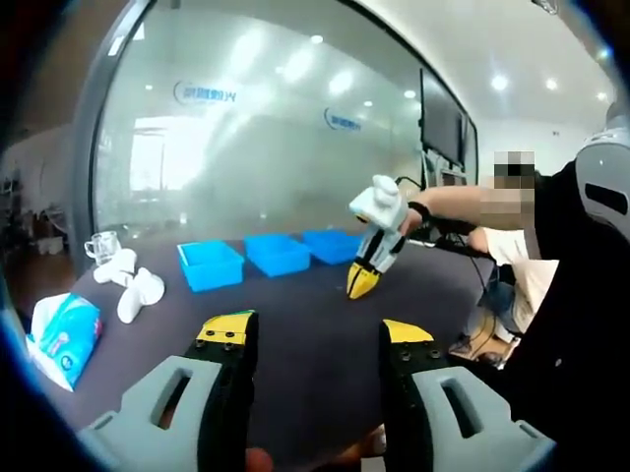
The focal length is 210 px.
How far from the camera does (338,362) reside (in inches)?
8.08

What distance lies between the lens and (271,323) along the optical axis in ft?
0.897

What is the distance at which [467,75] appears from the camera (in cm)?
147.8

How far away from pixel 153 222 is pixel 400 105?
1.516 meters

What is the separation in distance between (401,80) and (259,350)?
1.669 meters

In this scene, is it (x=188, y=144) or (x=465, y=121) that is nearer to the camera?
(x=188, y=144)

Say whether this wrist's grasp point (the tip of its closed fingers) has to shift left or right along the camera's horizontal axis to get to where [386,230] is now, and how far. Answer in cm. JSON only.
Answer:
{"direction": "right", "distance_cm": 10.5}

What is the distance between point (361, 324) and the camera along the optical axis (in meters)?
0.284

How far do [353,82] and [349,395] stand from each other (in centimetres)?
121.0

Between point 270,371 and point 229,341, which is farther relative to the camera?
point 270,371

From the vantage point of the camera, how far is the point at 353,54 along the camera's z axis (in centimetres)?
87.1

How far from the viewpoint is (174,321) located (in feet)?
0.749

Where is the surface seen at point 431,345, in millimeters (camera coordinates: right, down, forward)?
(50, 54, 73)

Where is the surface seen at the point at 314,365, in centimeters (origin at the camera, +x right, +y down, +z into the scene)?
(-0.8, 15.8, 19.9)

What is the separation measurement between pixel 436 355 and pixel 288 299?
0.308 m

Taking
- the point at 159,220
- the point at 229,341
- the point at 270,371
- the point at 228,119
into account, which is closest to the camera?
the point at 229,341

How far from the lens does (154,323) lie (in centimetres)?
20.8

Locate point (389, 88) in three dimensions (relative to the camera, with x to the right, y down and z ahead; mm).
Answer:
(443, -899, 1091)

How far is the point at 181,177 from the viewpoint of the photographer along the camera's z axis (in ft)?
1.849

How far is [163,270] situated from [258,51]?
84.0 cm

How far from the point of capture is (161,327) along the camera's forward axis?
0.205 metres

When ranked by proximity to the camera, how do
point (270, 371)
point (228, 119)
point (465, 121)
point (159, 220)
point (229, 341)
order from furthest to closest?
point (465, 121) → point (228, 119) → point (159, 220) → point (270, 371) → point (229, 341)

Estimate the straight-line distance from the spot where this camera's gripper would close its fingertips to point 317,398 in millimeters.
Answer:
120

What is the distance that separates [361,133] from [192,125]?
2.655ft

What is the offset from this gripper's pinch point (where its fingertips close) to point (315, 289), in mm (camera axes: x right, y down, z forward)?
(-8, 71, 265)

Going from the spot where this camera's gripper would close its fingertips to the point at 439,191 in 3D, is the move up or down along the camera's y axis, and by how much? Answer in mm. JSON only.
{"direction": "up", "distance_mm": 113}

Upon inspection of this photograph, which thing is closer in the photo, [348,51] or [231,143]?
[231,143]
